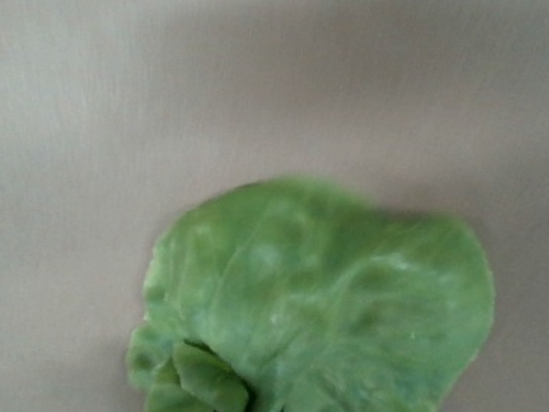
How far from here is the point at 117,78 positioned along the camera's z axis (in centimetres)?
14.2

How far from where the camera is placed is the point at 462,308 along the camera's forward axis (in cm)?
14.6

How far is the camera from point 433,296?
143 millimetres

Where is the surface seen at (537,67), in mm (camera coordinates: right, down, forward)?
(62, -32, 136)

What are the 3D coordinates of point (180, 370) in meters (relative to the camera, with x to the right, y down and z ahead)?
(-0.023, 0.040, 0.142)

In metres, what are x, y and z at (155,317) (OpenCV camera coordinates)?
(-0.031, 0.029, 0.153)

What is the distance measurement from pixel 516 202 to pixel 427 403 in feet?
0.185

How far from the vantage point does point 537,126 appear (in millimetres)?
139

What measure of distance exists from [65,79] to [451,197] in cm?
9.9

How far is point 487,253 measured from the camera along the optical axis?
0.147 meters

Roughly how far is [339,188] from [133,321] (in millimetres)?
66

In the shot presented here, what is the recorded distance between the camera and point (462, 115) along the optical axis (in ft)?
0.460

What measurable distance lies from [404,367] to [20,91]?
11.7cm

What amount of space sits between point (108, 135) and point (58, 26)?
1.09 inches

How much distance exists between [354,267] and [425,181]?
2.8cm

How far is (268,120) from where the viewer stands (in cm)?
14.4

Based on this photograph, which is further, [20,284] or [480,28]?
[20,284]

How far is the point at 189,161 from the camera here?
0.147m

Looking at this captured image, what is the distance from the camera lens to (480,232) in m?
0.146
